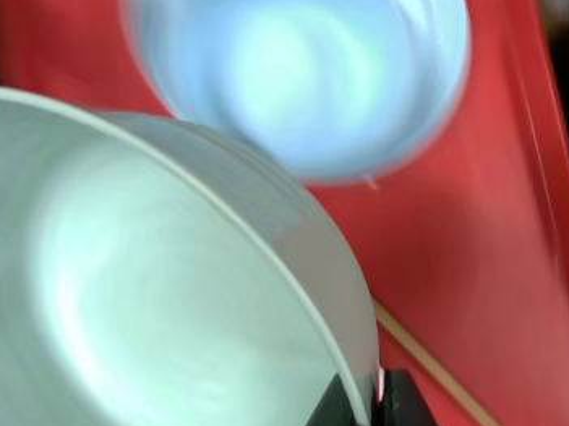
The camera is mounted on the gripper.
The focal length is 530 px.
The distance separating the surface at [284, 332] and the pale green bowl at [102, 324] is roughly 43 millimeters.
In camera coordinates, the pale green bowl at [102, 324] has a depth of 130 millimeters.
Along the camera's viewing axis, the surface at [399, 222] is 304 millimeters out.
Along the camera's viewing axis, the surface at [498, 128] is 315 millimeters out.
